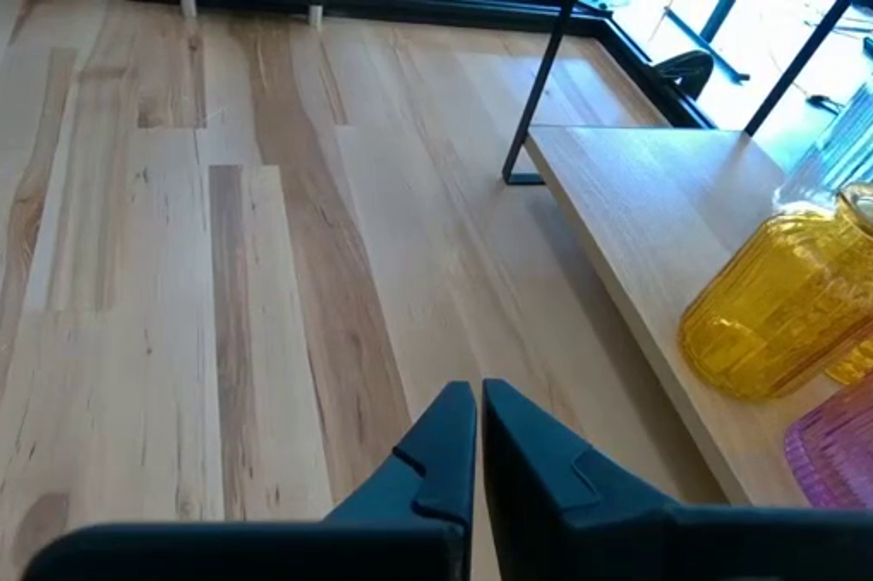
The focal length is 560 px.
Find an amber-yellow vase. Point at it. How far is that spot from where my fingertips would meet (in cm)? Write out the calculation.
Where the fingertips would meet: at (478, 403), depth ≈ 10.9 cm
Amber-yellow vase: at (812, 288), depth ≈ 21.7 cm
Forward = object depth - fingertip depth = 21.7 - 10.9 = 10.8 cm
Right of the fingertips ≈ 14.1 cm
Down from the fingertips ≈ -2.6 cm
Distance = sqrt(forward^2 + right^2 + down^2) = sqrt(10.8^2 + 14.1^2 + (-2.6)^2) = 18.0 cm
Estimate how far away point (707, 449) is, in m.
0.249
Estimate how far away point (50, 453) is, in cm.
22.8
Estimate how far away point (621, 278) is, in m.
0.302
